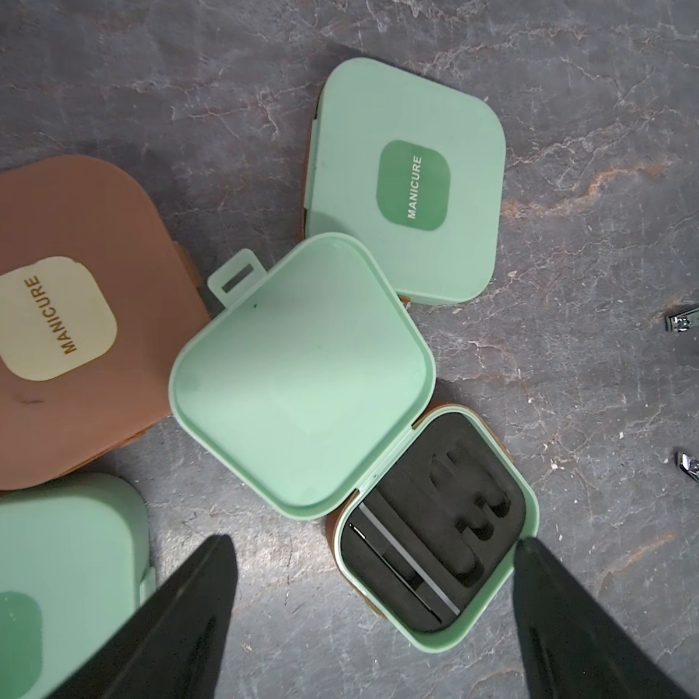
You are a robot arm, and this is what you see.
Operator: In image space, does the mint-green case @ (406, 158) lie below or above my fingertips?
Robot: In the picture, the mint-green case @ (406, 158) is above the fingertips.
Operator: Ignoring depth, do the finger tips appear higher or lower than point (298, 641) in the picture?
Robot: The finger tips are higher in the picture.
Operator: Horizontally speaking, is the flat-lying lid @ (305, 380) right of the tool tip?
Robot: No.
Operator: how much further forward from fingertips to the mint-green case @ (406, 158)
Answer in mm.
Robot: It's 155mm.
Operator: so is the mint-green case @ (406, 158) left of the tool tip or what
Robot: No.
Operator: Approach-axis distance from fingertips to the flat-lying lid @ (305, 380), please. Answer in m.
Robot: Approx. 0.09m.
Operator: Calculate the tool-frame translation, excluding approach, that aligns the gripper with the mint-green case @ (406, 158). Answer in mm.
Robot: It's 19mm right and 76mm up in the gripper's frame.
